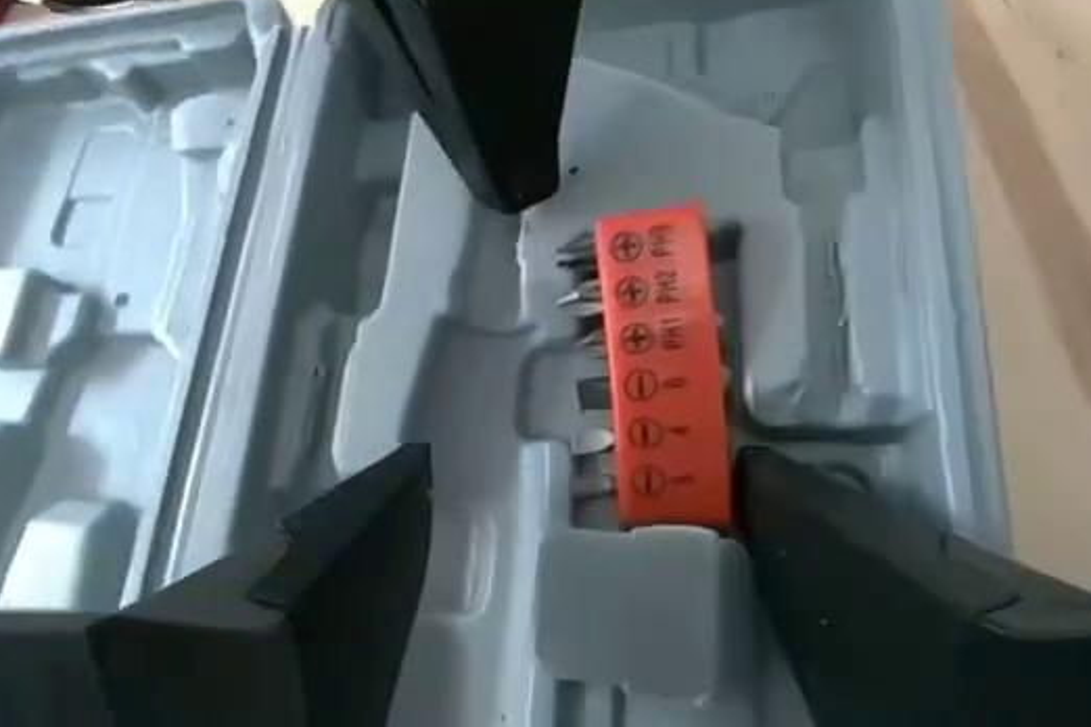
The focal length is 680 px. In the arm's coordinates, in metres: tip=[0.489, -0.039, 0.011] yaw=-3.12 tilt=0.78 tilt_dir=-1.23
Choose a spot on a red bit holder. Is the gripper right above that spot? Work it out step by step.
Red bit holder: pixel (661, 362)
Going straight down, the gripper lands at: (591, 479)
Offset right in the image ≈ 0.013 m
Offset up in the image ≈ 0.015 m
Image right, in the arm's axes = (cos(yaw), sin(yaw)) = (cos(-3.12), sin(-3.12)) = (-1.000, -0.022)
Image up, in the arm's axes = (-sin(yaw), cos(yaw)) = (0.022, -1.000)
Move = offset right * image right + offset up * image up = 0.013 * (-1.000, -0.022) + 0.015 * (0.022, -1.000) = (-0.013, -0.015) m
Goal = tip + move = (0.489, -0.039) + (-0.013, -0.015) = (0.476, -0.054) m
Distance to move = sqrt((-0.013)^2 + (-0.015)^2) = 0.01985 m
Lined up (within 0.02 m)? 0.01985 < 0.02, so yes
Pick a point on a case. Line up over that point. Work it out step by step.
Case: pixel (99, 352)
Going straight down, the gripper lands at: (591, 479)
Offset right in the image ≈ -0.122 m
Offset up in the image ≈ 0.040 m
Image right, in the arm's axes = (cos(yaw), sin(yaw)) = (cos(-3.12), sin(-3.12)) = (-1.000, -0.022)
Image up, in the arm's axes = (-sin(yaw), cos(yaw)) = (0.022, -1.000)
Move = offset right * image right + offset up * image up = -0.122 * (-1.000, -0.022) + 0.040 * (0.022, -1.000) = (0.123, -0.037) m
Goal = tip + move = (0.489, -0.039) + (0.123, -0.037) = (0.612, -0.076) m
Distance to move = sqrt(0.123^2 + (-0.037)^2) = 0.128 m
Lined up to begin with (within 0.02 m)? 0.128 >= 0.02, so no
